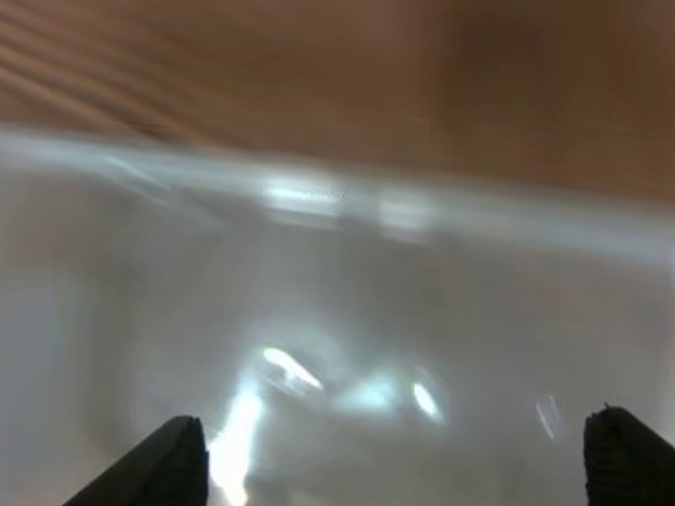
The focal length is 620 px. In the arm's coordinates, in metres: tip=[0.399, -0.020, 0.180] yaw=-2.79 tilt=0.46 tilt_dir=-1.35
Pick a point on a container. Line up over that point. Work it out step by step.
Container: pixel (390, 324)
Spot straight below the gripper: (389, 294)
Offset right in the picture ≈ 0.001 m
Offset up in the picture ≈ -0.014 m
Picture right, in the arm's axes = (cos(yaw), sin(yaw)) = (cos(-2.79), sin(-2.79)) = (-0.939, -0.344)
Picture up, in the arm's axes = (-sin(yaw), cos(yaw)) = (0.344, -0.939)
Move = offset right × picture right + offset up × picture up = 0.001 × (-0.939, -0.344) + (-0.014) × (0.344, -0.939) = (-0.006, 0.013) m
Goal = tip + move = (0.399, -0.020) + (-0.006, 0.013) = (0.393, -0.007) m
Distance to move = √((-0.006)² + 0.013²) = 0.014 m
Lined up already (within 0.02 m)? 0.014 < 0.02, so yes
